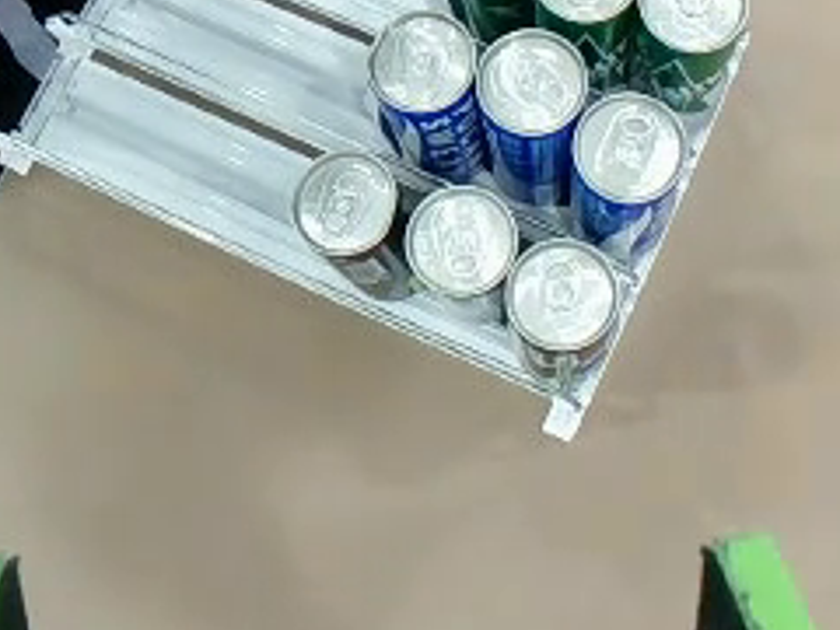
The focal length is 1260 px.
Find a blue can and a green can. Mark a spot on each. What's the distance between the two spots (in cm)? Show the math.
Blue can: pixel (425, 54), depth ~ 58.6 cm
Green can: pixel (691, 43), depth ~ 56.7 cm
Offset across the image ~ 12.3 cm
Depth offset = 58.6 - 56.7 = 1.9 cm
Straight-line distance = sqrt(offset across the image**2 + depth offset**2) = sqrt(12.3**2 + 1.9**2) = 12.4 cm
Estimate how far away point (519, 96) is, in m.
0.57
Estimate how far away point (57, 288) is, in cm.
73.2
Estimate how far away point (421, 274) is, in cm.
57.4
